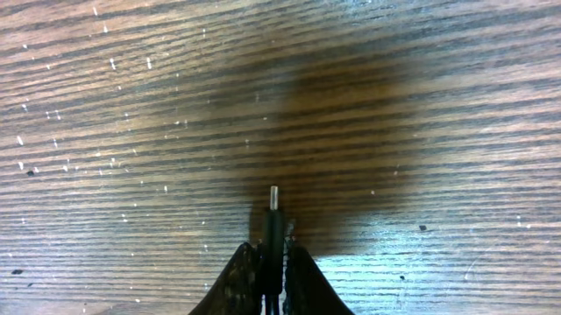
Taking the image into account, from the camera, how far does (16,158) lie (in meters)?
0.111

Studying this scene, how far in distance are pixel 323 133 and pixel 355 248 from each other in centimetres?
4.2

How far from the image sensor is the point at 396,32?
0.242 feet

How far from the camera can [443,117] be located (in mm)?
78

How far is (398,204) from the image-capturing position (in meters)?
0.089

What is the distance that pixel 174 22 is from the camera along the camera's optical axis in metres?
0.083

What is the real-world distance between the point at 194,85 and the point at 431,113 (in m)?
0.070

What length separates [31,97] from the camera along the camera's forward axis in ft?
0.329

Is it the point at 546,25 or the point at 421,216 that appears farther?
the point at 421,216

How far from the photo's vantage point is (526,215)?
83mm

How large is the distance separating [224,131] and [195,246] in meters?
0.048

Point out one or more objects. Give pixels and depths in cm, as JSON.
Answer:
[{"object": "charger", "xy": [273, 229], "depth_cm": 9.0}]

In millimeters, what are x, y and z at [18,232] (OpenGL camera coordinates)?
(-114, -34, -124)

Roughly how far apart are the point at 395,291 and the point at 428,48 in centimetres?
8.0

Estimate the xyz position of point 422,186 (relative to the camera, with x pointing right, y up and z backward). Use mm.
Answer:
(44, -9, -86)

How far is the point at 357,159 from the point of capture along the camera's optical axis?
0.086 m

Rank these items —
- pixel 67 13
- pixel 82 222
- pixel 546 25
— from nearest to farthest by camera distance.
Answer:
pixel 546 25 → pixel 67 13 → pixel 82 222

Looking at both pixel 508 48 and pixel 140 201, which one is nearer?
pixel 508 48
